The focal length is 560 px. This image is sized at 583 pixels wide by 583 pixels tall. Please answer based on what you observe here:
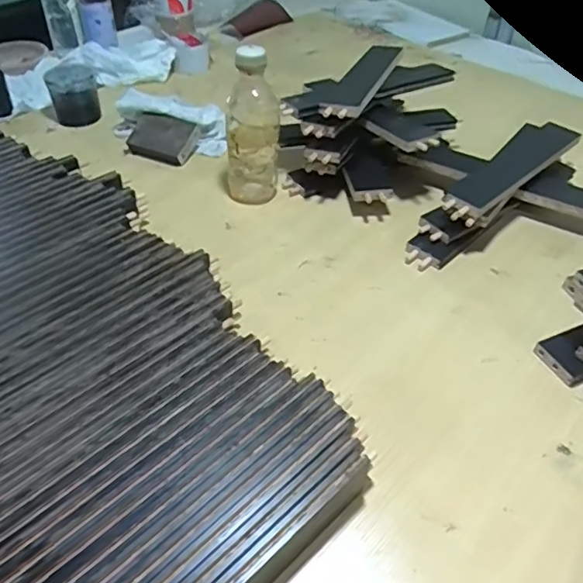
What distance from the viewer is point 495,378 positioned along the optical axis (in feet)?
1.996

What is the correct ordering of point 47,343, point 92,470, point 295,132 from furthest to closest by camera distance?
1. point 295,132
2. point 47,343
3. point 92,470

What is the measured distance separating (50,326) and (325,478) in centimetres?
31.5

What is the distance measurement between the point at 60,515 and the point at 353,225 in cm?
53.3

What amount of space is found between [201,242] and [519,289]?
1.352ft

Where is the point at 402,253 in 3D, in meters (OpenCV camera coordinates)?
(0.149, -0.052, 0.753)

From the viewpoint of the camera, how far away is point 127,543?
0.416m

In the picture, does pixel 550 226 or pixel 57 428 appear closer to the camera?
pixel 57 428

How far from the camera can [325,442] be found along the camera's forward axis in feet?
1.586

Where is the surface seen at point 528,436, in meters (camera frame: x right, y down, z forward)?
(0.235, 0.143, 0.556)

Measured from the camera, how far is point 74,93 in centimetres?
95.1

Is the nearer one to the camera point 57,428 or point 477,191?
point 57,428

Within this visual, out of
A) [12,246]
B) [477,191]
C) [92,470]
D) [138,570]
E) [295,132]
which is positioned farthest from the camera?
[295,132]

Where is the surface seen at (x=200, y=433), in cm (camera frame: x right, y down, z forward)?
(-7.9, 12.3, 48.6)

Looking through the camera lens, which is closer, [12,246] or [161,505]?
[161,505]

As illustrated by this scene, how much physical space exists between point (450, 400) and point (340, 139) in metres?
0.404

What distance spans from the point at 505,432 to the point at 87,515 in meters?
0.394

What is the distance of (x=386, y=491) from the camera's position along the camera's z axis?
1.671 ft

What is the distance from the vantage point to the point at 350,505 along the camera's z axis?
1.631 feet

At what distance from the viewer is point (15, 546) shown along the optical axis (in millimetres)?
412

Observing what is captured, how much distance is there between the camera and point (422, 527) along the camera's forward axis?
48.7 cm

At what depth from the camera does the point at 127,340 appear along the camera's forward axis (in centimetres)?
55.6

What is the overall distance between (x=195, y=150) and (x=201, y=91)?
30.5cm
